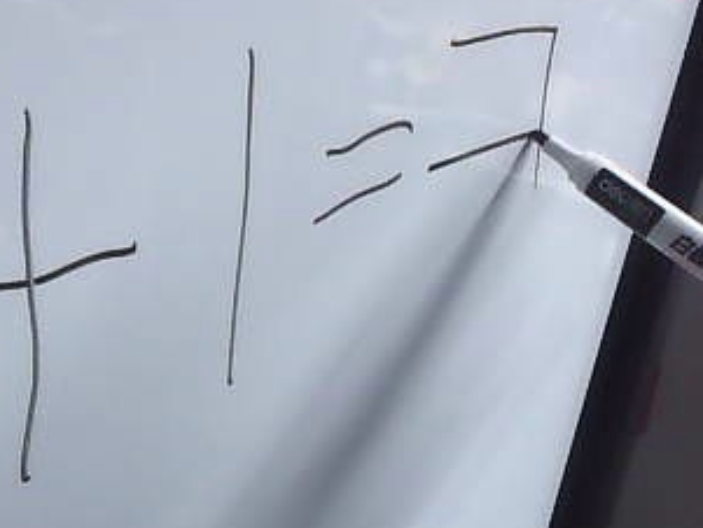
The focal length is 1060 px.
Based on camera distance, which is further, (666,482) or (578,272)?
(666,482)

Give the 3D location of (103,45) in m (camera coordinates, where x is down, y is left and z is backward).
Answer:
(-0.052, 0.060, -0.260)

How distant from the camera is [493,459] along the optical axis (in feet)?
1.640

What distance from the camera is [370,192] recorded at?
1.169 ft

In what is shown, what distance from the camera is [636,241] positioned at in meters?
0.511

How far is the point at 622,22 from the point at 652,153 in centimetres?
8.2

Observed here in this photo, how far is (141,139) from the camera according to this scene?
0.916 ft

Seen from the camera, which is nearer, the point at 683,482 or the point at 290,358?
the point at 290,358

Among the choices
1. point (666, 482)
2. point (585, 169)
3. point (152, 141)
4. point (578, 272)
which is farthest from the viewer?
point (666, 482)

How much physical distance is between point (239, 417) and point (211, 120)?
0.350 feet

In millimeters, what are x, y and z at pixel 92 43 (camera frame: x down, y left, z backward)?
(-52, 62, -258)

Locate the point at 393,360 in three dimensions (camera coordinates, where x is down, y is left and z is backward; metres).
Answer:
(0.037, -0.016, -0.405)

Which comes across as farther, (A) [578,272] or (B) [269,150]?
(A) [578,272]

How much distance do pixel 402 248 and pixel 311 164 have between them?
0.065m

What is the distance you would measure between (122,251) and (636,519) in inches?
57.83

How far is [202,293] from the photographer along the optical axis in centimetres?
31.7

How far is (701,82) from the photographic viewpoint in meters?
0.480

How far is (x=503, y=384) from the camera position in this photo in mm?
476

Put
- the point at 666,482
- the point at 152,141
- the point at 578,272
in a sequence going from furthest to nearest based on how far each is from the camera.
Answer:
1. the point at 666,482
2. the point at 578,272
3. the point at 152,141

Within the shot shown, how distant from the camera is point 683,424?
1540mm

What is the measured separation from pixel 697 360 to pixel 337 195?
1253mm

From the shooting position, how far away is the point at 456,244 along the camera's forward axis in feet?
1.330

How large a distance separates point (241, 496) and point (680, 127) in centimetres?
26.1
